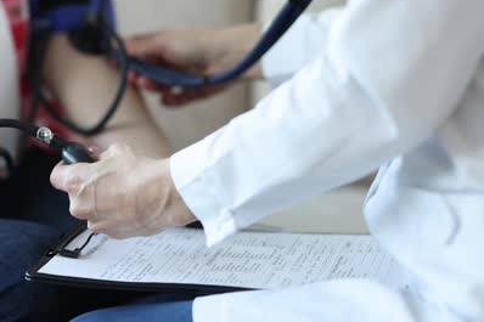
Judging by eye, the medical form is 90.1 centimetres from the camera.
The real-world distance between the medical form at 228,261 and point 327,267 is approximately 7.5 centimetres.
A straight line from point 127,199 to point 176,207 would be 3.6 centimetres long.
The z-distance from the camera to point 127,199 is 82.0 centimetres.
The camera sees point 176,207 at a depth of 81.2 centimetres.
Measured from the camera, point 251,197 is 77.7 centimetres away.
